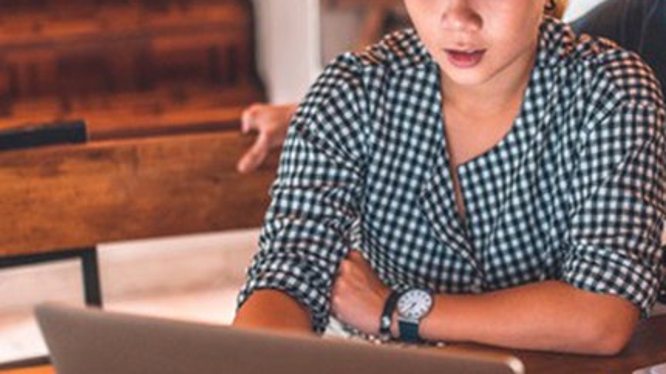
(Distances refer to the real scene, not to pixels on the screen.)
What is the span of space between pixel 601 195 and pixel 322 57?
3.52 meters

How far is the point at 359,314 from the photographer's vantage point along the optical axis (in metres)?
1.39

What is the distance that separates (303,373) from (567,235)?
635 millimetres

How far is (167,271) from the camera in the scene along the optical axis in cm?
328

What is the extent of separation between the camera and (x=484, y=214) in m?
1.47

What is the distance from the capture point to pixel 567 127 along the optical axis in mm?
1413

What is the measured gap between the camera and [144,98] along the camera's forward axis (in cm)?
372

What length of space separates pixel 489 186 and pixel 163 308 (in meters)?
1.82

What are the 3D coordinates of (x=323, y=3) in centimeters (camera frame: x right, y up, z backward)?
(-3, 69, -465)

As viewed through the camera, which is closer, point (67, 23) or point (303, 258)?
point (303, 258)

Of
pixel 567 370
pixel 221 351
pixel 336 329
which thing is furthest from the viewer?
pixel 336 329

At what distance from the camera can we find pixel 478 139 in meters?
1.46

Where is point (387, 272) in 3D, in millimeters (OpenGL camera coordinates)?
(67, -106, -1537)

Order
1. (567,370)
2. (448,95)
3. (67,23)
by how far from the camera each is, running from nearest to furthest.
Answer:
(567,370) → (448,95) → (67,23)

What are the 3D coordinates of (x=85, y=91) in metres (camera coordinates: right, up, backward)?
(-0.73, 0.28, -3.75)

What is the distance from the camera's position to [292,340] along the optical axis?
0.85 metres

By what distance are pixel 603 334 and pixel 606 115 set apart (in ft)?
0.86

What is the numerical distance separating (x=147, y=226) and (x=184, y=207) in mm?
54

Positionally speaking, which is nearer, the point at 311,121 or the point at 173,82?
the point at 311,121

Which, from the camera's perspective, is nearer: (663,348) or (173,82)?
(663,348)

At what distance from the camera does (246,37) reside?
3782 mm

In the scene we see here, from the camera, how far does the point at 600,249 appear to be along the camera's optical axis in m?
1.33

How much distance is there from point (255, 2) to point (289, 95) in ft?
1.05
